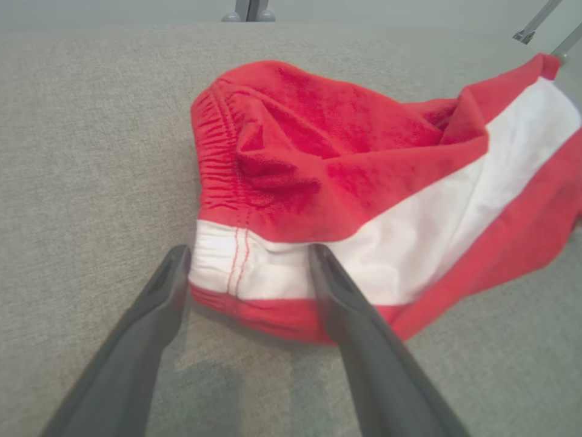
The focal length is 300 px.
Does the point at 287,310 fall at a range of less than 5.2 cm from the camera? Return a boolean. false
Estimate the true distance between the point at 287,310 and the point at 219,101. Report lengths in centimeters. ~8.7 cm
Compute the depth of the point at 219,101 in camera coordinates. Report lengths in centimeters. ~12.0 cm
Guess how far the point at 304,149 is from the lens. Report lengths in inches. ~5.4 in
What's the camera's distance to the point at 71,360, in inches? ~3.7 in
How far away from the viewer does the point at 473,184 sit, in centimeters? ~13.7 cm
